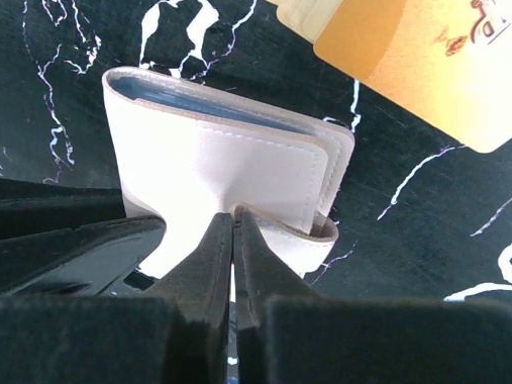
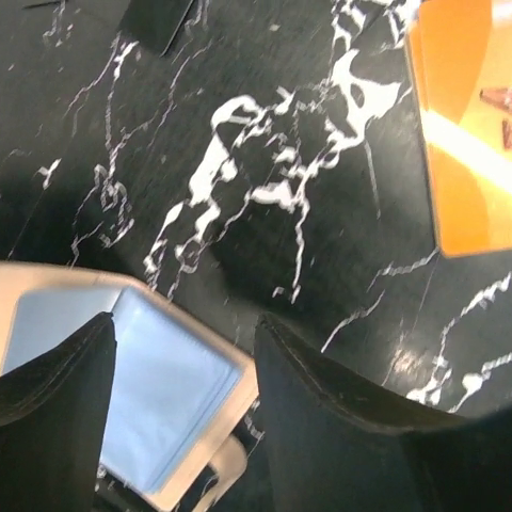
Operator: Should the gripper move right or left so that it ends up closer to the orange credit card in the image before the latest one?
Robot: right
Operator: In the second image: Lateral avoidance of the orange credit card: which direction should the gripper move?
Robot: left
